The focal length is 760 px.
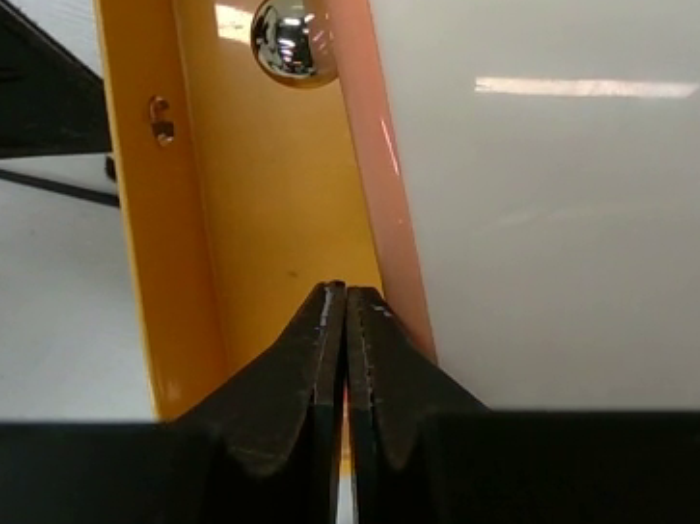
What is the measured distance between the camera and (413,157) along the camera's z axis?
119mm

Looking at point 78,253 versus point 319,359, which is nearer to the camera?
point 319,359

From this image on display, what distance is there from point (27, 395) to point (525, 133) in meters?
0.348

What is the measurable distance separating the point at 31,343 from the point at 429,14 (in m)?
0.336

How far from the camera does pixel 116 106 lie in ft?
0.745

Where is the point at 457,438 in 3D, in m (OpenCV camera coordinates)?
(0.005, 0.008, 0.034)

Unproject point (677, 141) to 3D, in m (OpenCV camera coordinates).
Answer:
(0.051, -0.019, 0.117)

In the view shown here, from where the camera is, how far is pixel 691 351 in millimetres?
124

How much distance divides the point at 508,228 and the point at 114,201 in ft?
0.988

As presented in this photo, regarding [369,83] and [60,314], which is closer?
[369,83]

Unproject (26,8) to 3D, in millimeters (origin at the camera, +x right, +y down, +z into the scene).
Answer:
(-170, -133, 385)

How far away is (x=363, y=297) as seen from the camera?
0.440 feet

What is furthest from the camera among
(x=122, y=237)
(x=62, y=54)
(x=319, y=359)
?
(x=122, y=237)

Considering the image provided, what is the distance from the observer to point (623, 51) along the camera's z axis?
0.115 meters

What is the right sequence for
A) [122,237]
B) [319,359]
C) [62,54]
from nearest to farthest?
[319,359], [62,54], [122,237]

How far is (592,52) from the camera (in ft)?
0.378

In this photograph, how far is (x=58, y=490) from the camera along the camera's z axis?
0.033 m

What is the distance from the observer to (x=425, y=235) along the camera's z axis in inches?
4.72

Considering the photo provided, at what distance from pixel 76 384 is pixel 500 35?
1.094ft

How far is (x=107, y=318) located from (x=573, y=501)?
14.93 inches

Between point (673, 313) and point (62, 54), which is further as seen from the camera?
point (62, 54)

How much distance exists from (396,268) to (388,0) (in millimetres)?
43

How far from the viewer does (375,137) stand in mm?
121
